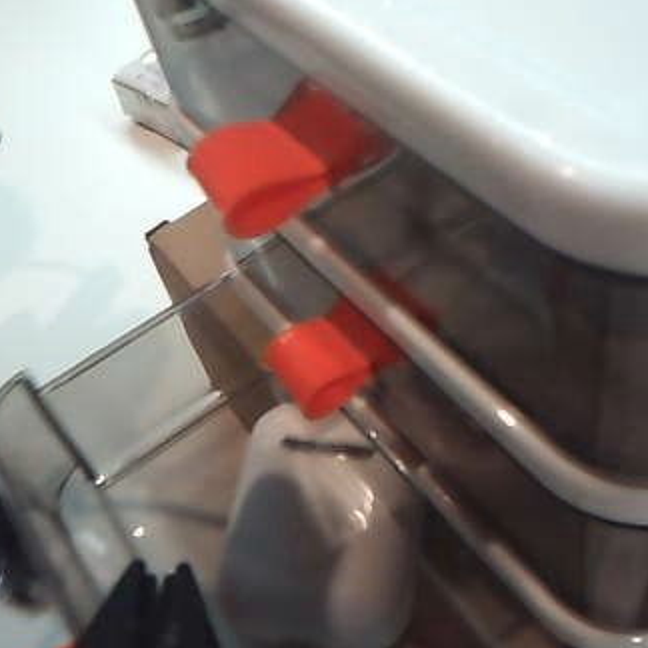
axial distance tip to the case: 7.5 cm
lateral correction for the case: right
